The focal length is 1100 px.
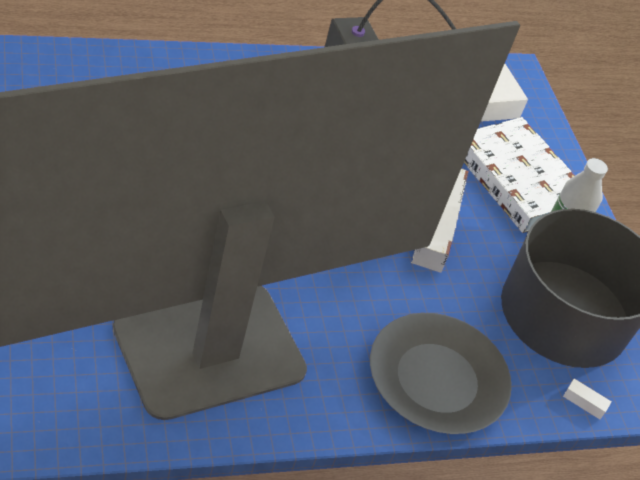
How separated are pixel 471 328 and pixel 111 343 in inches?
19.22

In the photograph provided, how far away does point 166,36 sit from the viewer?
9.603 ft

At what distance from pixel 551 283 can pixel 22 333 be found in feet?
2.577

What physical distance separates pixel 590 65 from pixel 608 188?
520 mm

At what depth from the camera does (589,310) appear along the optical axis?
160.9 centimetres

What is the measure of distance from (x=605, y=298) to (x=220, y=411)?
0.618 metres

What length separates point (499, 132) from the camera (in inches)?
70.53

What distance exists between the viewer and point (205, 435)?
134.4 cm

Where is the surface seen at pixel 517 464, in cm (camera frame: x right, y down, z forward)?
(40.1, 45.6, 224.0)

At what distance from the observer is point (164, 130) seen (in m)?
1.084

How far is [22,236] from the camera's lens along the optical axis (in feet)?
3.640

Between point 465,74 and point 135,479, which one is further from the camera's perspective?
point 135,479

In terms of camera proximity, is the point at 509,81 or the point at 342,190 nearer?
the point at 342,190

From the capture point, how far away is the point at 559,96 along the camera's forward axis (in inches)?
122.00

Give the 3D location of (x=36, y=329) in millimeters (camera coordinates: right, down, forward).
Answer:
(-317, 100, 1233)

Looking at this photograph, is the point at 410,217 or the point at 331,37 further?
the point at 331,37

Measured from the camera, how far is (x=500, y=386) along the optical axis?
4.813ft
